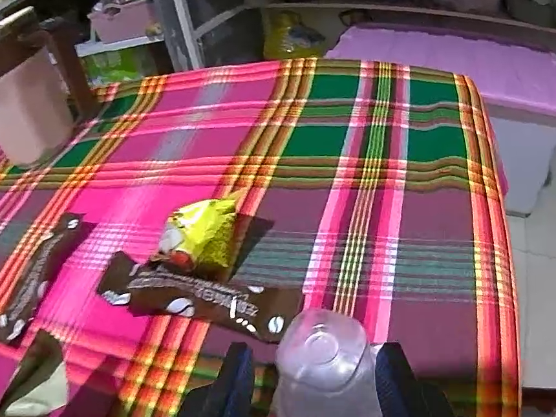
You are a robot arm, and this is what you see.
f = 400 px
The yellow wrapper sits 16.3 cm from the camera.
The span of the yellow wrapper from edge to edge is 3.2 cm.
